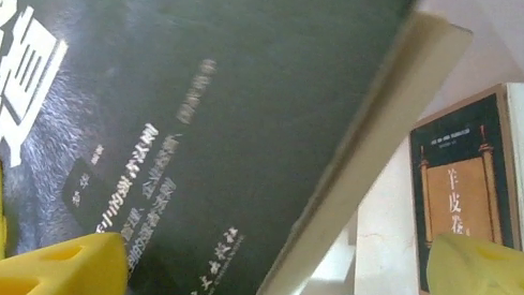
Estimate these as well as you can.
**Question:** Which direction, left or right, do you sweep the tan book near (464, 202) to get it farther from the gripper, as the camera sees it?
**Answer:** right

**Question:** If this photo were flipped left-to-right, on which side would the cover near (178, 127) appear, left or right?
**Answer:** right

